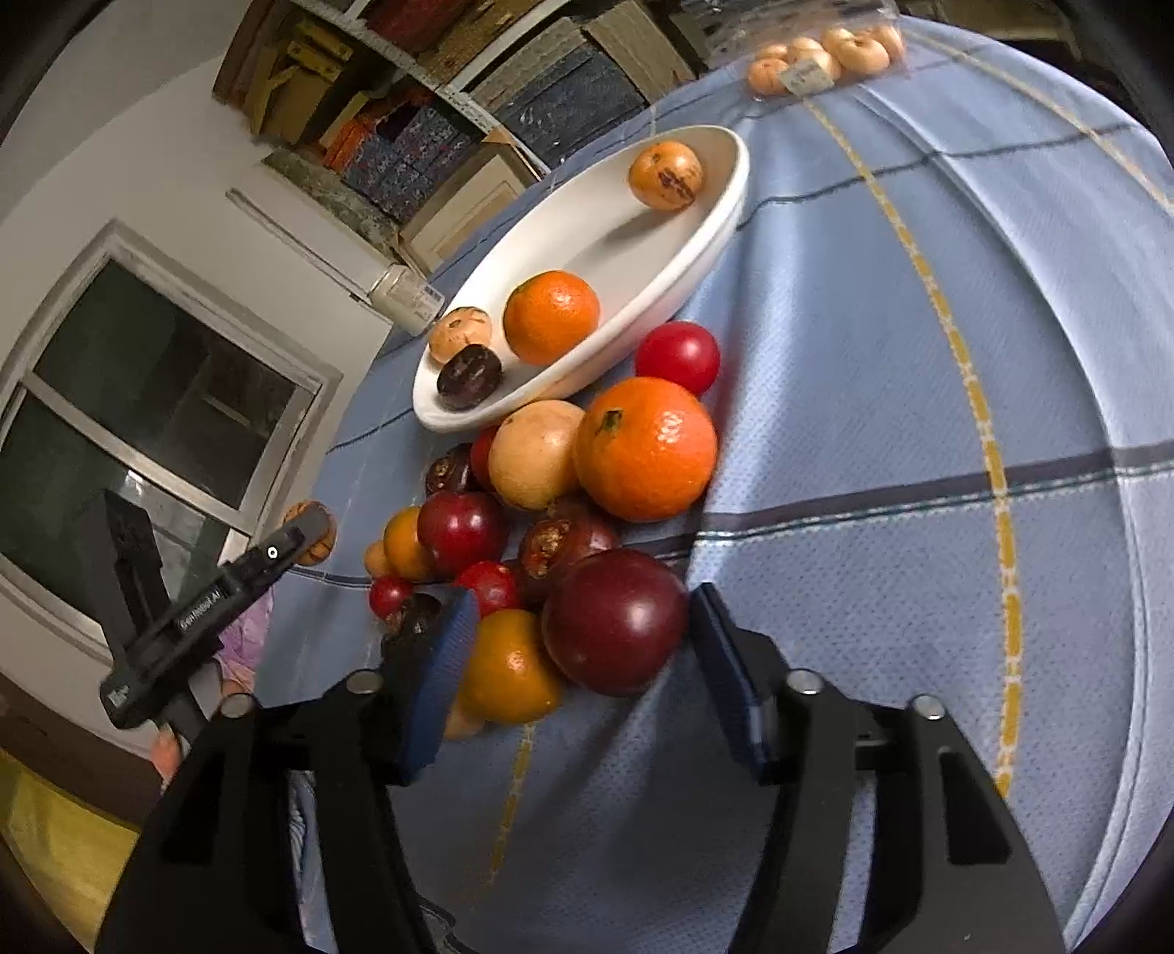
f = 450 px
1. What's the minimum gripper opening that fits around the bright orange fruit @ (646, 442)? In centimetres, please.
It's about 4.2 cm across.
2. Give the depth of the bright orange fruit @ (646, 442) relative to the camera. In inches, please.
The bright orange fruit @ (646, 442) sits about 4.9 in away.
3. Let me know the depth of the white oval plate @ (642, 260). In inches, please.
It's roughly 9.1 in from the lens.
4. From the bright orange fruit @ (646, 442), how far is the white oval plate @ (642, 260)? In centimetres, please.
Somewhere around 15.7 cm.
